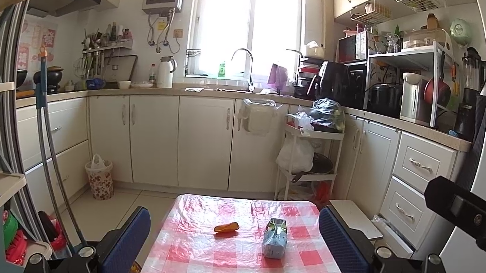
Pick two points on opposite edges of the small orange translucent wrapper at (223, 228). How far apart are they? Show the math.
True size ≈ 7.1 cm
Opposite edges: (213, 231), (238, 225)
Size in pixels = √((238 − 213)² + (231 − 225)²) = 26 px
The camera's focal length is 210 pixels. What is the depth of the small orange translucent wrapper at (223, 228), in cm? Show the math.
Depth = focal length × true size ÷ size in pixels = 210 × 7.1 ÷ 26 = 57.3 cm
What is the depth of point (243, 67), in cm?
185.7
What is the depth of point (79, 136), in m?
1.23
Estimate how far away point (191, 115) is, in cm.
136.6
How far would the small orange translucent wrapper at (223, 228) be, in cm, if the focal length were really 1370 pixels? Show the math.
Depth = focal length × true size ÷ size in pixels = 1370 × 7.1 ÷ 26 = 374.1 cm
